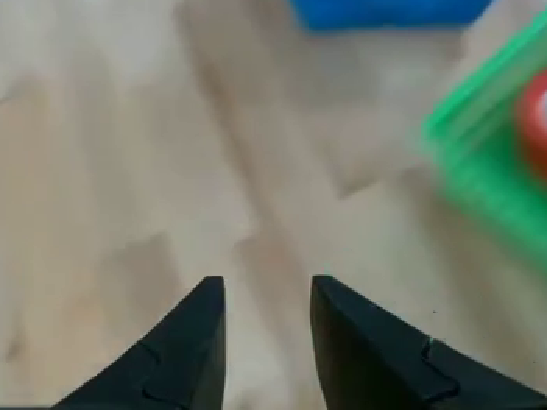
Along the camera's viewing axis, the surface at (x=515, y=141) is 23.3 cm out.
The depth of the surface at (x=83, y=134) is 28.2 cm.
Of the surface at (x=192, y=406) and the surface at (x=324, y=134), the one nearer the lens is the surface at (x=192, y=406).
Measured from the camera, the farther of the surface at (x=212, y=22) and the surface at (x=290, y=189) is the surface at (x=212, y=22).
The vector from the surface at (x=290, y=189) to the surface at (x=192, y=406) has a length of 19.6 cm.
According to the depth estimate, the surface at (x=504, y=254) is 22.9 cm from the camera.
